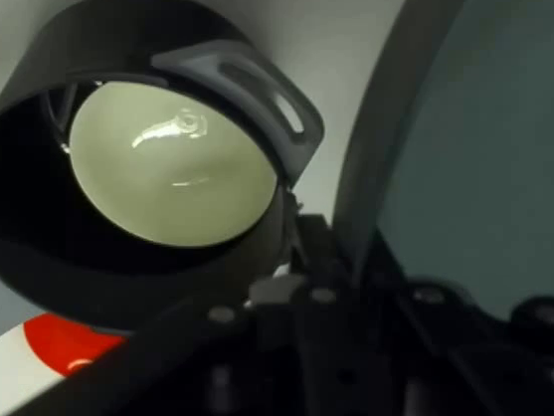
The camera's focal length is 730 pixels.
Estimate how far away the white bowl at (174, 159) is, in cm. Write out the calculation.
Actual size ~ 8.4 cm
Edges: (73, 121), (261, 216)
Size in the image = sqrt((261 - 73)**2 + (216 - 121)**2) = 211 px
Distance from the camera = focal length * actual size / size in the image = 730 * 8.4 / 211 = 29.1 cm
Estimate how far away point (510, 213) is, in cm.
18.5
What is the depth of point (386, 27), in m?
0.305
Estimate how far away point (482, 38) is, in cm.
16.0
